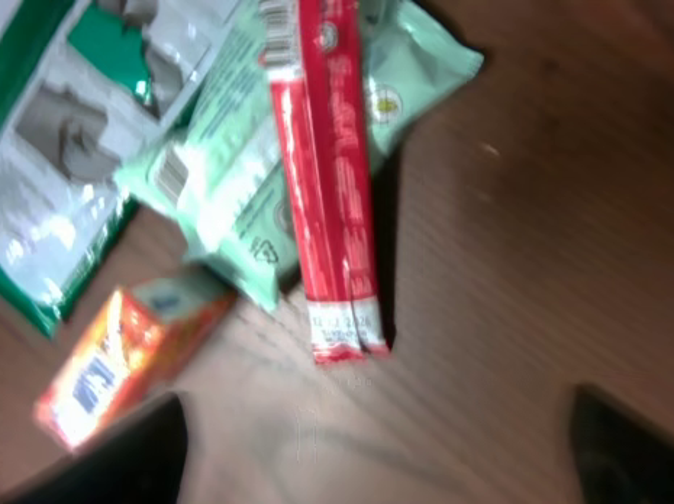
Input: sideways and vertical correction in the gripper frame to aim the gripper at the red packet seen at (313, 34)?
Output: left by 0.7 inches and up by 2.9 inches
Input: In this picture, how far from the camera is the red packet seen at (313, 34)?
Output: approximately 5.7 inches
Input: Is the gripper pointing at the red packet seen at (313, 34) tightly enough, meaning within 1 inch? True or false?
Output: false
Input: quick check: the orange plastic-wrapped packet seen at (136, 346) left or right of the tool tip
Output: left
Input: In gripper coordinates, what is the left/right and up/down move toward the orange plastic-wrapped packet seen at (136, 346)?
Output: left by 3.3 inches and down by 1.1 inches
